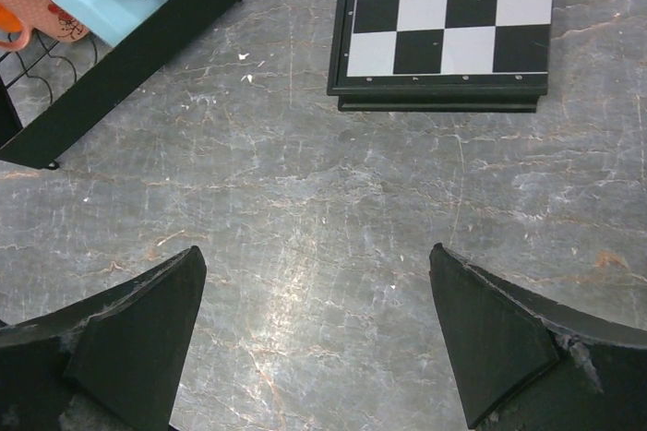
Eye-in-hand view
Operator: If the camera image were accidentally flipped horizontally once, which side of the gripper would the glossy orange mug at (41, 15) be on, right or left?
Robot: right
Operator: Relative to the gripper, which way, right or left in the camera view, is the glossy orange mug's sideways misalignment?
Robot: left
